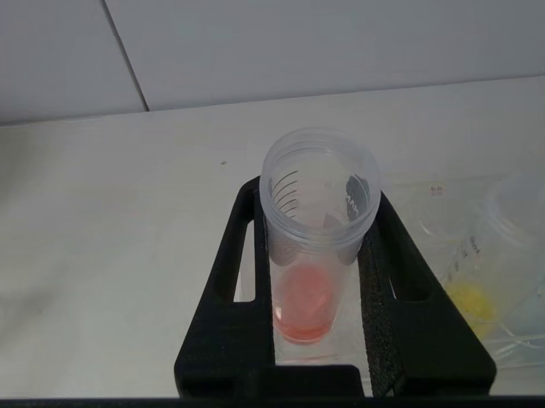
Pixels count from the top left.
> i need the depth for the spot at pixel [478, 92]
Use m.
about 0.342 metres
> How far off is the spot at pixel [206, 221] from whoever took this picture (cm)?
about 27.3 centimetres
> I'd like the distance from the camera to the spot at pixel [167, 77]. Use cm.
about 33.3 centimetres
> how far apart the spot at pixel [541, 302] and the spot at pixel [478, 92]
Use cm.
about 21.2 centimetres
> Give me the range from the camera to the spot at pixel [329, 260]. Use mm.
about 107 millimetres
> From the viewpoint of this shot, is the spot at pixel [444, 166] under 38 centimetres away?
yes
